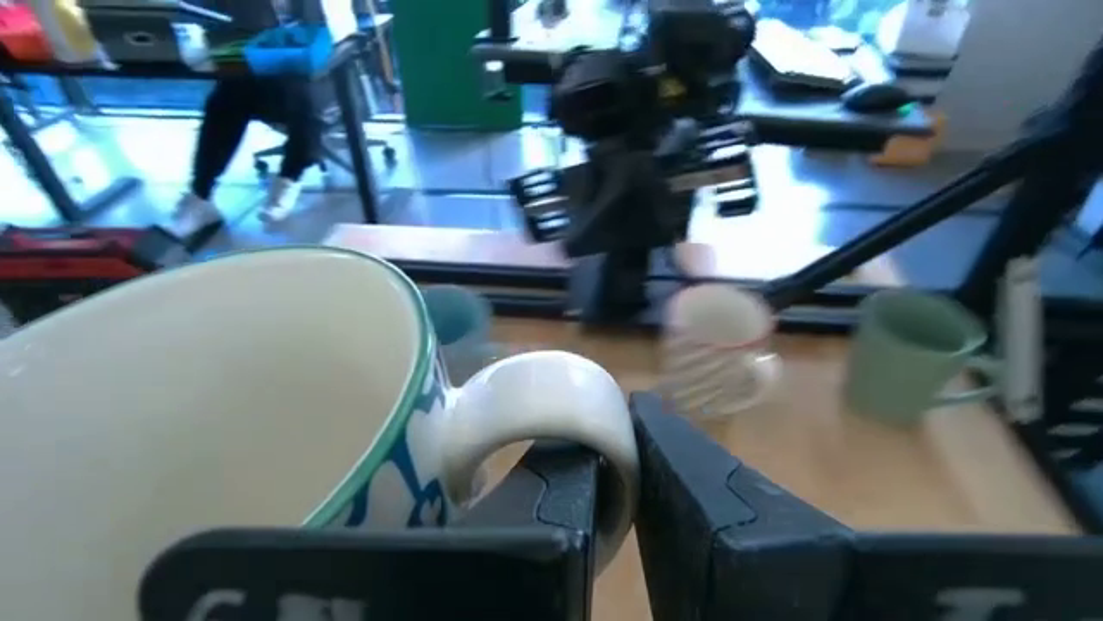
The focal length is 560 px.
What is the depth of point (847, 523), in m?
0.44
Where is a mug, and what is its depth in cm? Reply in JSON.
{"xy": [721, 364], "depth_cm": 44.9}
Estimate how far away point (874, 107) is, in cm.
98.2
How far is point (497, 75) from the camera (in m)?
1.06
